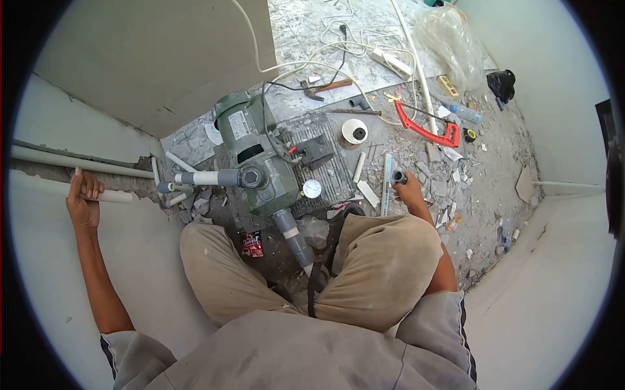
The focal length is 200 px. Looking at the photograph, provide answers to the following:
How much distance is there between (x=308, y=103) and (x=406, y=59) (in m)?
0.588

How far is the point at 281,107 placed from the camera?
0.744 meters

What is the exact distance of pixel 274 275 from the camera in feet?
2.373

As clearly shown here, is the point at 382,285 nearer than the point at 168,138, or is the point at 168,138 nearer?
the point at 382,285

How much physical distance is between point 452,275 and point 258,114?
60.5cm

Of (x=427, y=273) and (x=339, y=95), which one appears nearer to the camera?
(x=427, y=273)

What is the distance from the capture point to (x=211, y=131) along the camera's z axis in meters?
0.702

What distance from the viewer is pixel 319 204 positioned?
65.8 centimetres

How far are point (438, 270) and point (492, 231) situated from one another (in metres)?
0.887

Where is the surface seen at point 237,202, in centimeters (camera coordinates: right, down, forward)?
(-26.5, 5.0, 64.6)

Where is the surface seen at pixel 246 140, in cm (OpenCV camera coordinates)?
(-17.7, -12.3, 48.6)

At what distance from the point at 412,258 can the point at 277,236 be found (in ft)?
1.882

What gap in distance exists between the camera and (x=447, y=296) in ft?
0.899

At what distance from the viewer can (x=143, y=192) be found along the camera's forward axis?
1.739ft

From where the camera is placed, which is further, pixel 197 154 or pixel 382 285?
pixel 197 154

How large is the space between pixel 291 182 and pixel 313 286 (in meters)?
0.272

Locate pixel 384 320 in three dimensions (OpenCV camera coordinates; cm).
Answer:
(12.1, 23.5, 28.4)

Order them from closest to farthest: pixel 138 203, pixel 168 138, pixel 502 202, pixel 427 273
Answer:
pixel 427 273 < pixel 138 203 < pixel 168 138 < pixel 502 202

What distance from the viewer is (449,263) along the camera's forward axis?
1.150 ft

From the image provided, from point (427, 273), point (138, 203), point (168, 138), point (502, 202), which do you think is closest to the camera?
point (427, 273)

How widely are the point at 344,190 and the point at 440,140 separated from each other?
18.28 inches

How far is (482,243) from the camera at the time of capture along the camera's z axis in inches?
30.77

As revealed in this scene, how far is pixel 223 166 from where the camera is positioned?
2.097ft
